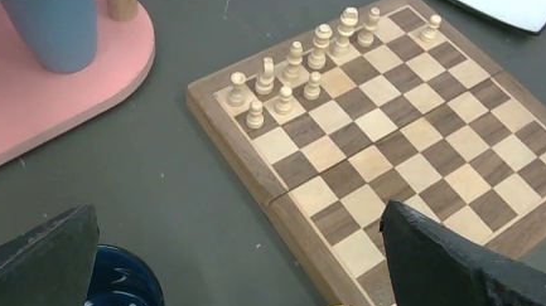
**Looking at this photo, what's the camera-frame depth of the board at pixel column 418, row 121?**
17.9 inches

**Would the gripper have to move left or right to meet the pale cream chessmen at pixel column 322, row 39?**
right

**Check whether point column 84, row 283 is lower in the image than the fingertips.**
yes

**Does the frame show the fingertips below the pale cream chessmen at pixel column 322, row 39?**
yes

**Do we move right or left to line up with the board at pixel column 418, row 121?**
right

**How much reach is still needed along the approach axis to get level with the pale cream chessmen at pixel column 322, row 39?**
11.5 inches

